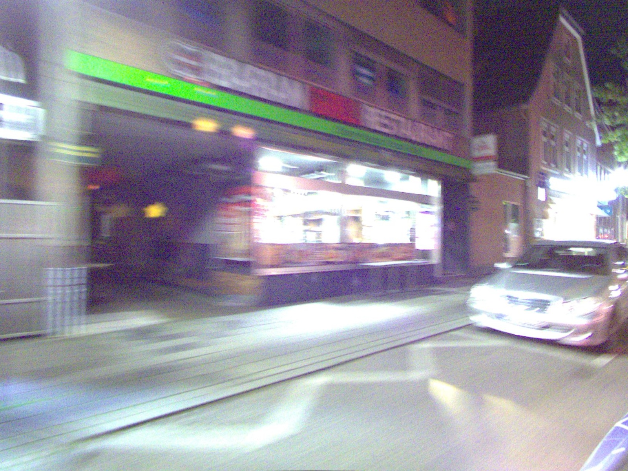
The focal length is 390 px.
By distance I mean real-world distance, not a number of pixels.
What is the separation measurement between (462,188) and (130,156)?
33.9 feet

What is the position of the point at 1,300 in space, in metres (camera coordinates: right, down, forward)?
(-4.21, 0.84, 5.28)

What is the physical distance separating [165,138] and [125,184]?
7271 millimetres

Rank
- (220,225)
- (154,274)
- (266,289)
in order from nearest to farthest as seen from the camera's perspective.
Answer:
(266,289) < (220,225) < (154,274)

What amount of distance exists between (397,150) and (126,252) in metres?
11.4

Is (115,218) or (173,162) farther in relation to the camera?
(115,218)

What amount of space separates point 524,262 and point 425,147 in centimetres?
546

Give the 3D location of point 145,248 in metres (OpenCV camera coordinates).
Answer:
(-6.07, 0.46, 14.04)

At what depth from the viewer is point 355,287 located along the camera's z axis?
9.65 meters

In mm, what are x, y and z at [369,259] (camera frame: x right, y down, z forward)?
(1448, 601, 10097)

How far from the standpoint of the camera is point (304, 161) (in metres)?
10.2

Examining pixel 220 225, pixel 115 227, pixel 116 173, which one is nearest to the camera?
pixel 220 225

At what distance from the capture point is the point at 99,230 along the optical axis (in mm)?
24939

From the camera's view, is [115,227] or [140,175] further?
[115,227]

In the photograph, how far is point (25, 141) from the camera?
6.19m

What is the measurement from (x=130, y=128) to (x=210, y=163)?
2272mm

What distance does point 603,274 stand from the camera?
5.52 m

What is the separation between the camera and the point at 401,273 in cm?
1083

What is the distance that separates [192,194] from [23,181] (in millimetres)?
8958

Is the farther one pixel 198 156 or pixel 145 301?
pixel 198 156

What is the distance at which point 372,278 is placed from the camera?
1000 cm

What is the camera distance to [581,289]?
5123mm

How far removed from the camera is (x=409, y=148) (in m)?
10.8
